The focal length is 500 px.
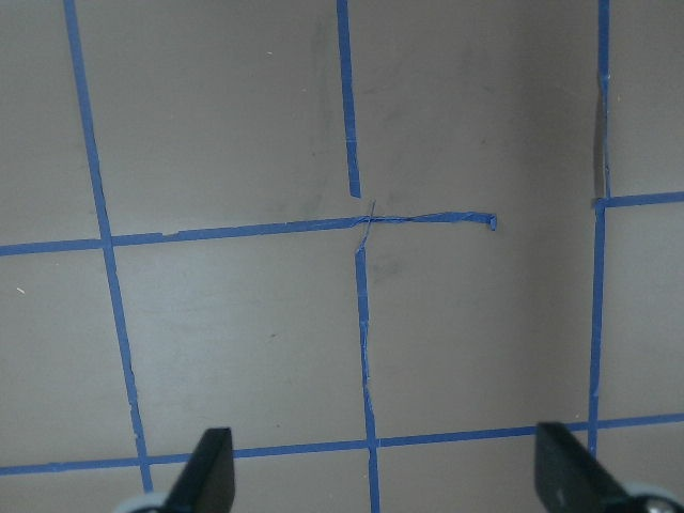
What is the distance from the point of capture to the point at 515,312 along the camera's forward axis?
0.502m

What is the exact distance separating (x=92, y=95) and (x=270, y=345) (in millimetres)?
290

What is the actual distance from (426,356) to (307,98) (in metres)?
0.280

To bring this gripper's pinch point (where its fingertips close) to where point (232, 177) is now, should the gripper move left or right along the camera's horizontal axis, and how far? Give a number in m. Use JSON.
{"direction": "left", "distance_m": 0.118}

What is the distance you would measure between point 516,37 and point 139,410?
1.707 ft

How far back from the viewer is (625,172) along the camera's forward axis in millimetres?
476

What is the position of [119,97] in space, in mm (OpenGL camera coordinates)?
(-206, 148, -456)

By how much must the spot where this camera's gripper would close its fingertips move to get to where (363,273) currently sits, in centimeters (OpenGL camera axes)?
(0.8, 4.3, -33.1)

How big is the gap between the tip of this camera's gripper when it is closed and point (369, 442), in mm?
393

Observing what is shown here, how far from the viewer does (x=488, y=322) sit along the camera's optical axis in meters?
0.504

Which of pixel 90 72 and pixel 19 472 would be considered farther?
pixel 19 472

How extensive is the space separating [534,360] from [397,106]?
0.292m

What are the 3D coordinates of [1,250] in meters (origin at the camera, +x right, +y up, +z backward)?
(-0.333, 0.007, -0.481)

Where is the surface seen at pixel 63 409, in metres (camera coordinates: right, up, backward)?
(-0.291, -0.158, -0.515)

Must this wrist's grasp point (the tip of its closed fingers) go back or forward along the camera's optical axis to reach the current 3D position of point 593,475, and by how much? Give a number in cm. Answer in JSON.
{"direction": "back", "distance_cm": 4.6}

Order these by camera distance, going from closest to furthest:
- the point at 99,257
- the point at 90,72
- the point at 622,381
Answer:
the point at 90,72
the point at 99,257
the point at 622,381

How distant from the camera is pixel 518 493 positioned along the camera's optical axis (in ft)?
1.778

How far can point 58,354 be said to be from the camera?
0.503 m

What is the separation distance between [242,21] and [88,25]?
0.453 feet

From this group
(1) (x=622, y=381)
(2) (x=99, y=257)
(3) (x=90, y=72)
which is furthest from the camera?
(1) (x=622, y=381)

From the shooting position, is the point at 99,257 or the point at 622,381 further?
the point at 622,381

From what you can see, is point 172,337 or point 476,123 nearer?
point 476,123

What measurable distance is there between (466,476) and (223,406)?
0.889 ft

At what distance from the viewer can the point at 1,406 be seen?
1.683 feet

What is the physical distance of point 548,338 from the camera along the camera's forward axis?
508mm

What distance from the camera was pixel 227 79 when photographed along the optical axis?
17.87 inches

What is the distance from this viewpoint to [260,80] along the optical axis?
0.454m
